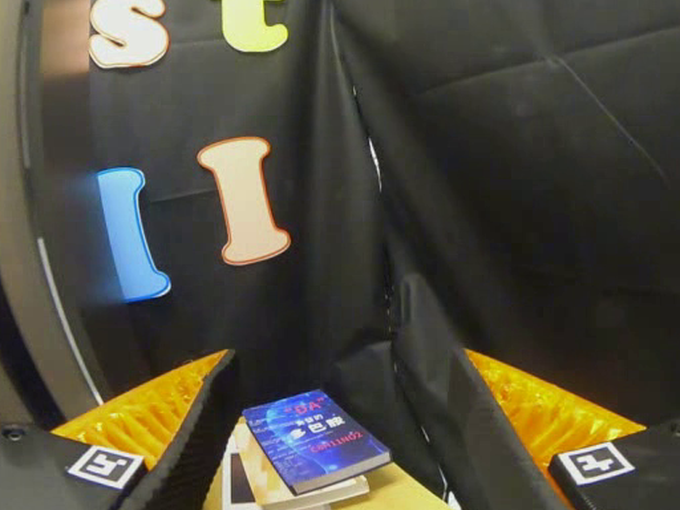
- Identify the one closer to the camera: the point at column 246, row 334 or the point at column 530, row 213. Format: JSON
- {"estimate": "point at column 530, row 213"}
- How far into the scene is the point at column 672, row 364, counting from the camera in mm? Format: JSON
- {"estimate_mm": 471}
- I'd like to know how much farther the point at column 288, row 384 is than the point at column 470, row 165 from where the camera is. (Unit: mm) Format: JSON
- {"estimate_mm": 336}
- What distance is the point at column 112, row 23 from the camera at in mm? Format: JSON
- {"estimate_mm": 693}
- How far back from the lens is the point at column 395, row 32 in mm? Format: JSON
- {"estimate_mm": 758}
